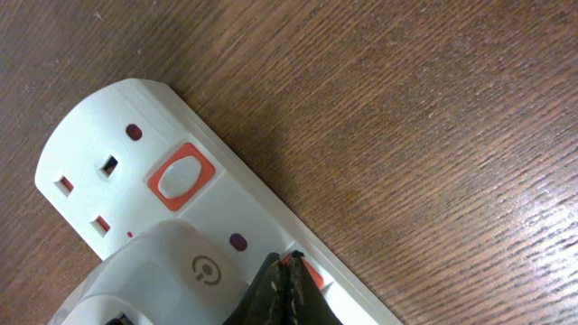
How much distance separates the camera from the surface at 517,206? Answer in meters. Somewhere near 0.103 m.
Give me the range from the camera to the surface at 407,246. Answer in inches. 4.5 in, roughly.
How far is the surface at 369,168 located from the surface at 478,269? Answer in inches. Around 2.2 in.
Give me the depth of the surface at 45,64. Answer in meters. Looks like 0.149 m.
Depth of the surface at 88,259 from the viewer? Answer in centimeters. Close to 15.9 cm.
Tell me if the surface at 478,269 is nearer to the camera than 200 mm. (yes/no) yes
